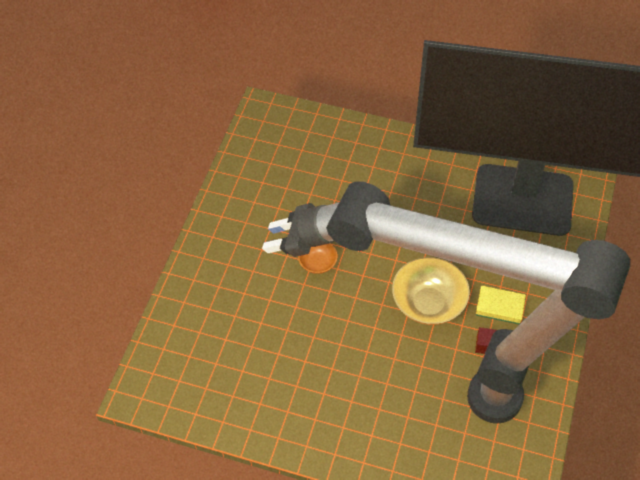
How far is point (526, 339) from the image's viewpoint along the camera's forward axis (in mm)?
1714

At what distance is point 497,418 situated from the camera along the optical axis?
1.950 metres

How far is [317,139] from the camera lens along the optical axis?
2.373 metres

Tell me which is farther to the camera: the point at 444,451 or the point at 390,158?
the point at 390,158

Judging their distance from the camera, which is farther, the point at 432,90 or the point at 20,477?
the point at 20,477

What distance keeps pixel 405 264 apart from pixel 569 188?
0.449m

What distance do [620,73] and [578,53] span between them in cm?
190.9

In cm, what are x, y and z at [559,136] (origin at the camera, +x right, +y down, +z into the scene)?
(49.4, -21.3, 205.8)

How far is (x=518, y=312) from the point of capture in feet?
6.828

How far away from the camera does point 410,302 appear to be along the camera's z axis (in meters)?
2.121

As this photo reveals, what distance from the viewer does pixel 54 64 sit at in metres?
3.716

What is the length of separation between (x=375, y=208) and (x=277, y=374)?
503 millimetres

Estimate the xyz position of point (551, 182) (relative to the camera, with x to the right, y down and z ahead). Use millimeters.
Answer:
(529, -131, 2282)

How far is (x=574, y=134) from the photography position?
6.708ft

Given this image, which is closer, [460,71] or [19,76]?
[460,71]

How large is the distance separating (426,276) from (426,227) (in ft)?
1.666

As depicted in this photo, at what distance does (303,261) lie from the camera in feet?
7.134
